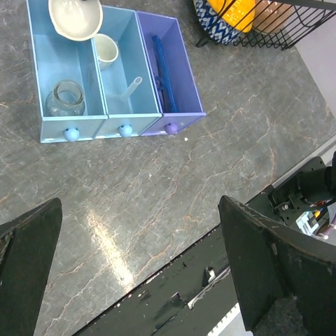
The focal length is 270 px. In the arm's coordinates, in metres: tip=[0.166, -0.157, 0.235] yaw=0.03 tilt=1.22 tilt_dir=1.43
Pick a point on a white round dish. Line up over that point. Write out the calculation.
White round dish: at (75, 15)
Spot straight below the gripper: (67, 232)
Gap right in the image ≈ -0.026 m (measured in the arm's xy plane; from this camera angle, the point appears right of the landing spot)
Gap up in the image ≈ 0.252 m
Image right, in the arm's axes = (cos(yaw), sin(yaw)) = (cos(0.03), sin(0.03)) = (1.000, 0.030)
Image up, in the arm's axes = (-sin(yaw), cos(yaw)) = (-0.030, 1.000)
Move = gap right · image right + gap up · image up = -0.026 · (1.000, 0.030) + 0.252 · (-0.030, 1.000) = (-0.034, 0.251) m
Goal = tip + move = (0.166, -0.157) + (-0.034, 0.251) = (0.132, 0.094) m
Distance to move = √((-0.034)² + 0.251²) = 0.253 m
Already lined up (within 0.02 m)? 0.253 ≥ 0.02, so no
